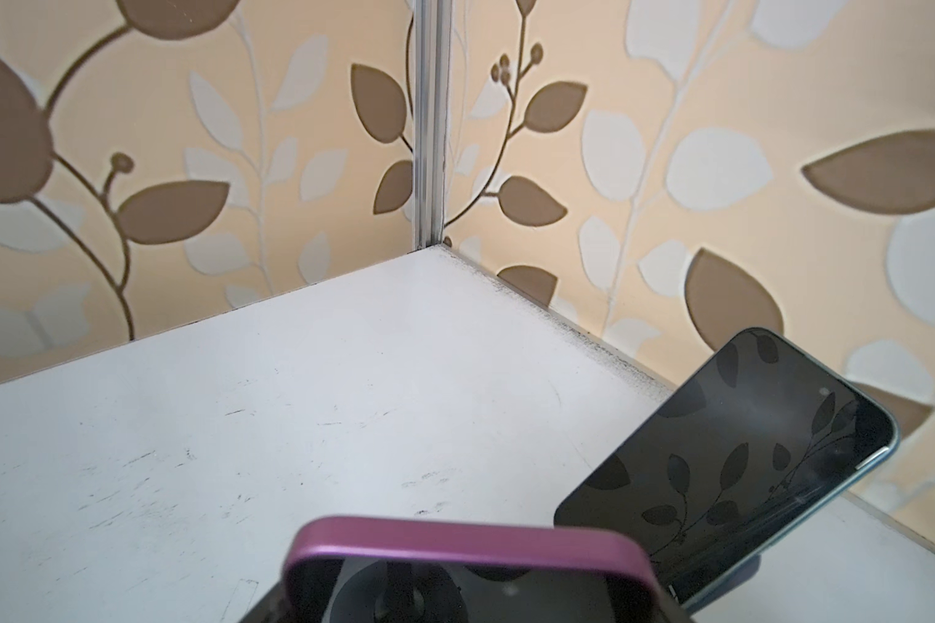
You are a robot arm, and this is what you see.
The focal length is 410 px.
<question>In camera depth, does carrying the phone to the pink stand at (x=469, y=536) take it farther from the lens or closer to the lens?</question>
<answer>closer</answer>
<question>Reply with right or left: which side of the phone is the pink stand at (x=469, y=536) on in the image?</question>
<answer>left</answer>
